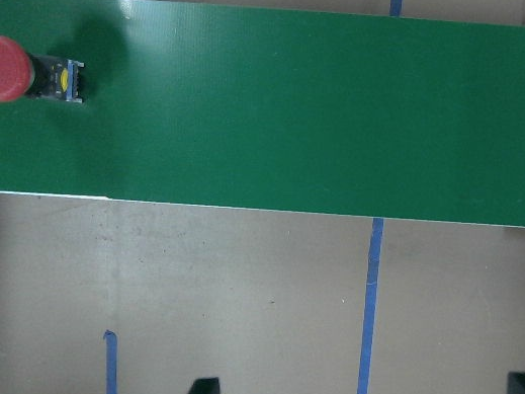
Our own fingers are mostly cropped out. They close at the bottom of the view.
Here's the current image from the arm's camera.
how to center the jaws on the red cap @ <14, 60>? left or right, up or down, how much
Measure in centimetres. Answer in a sentence.
Answer:
In the plane perpendicular to the gripper's axis, the tool must move to align with the red cap @ <14, 60> by 20.4 cm left and 13.9 cm up.
How far past the fingertips, in the pointing direction, is the red cap @ <14, 60>? Measure in centimetres. Answer in a sentence.
Answer:
The fingertips would draw level with the red cap @ <14, 60> after a forward move of 13.8 cm.
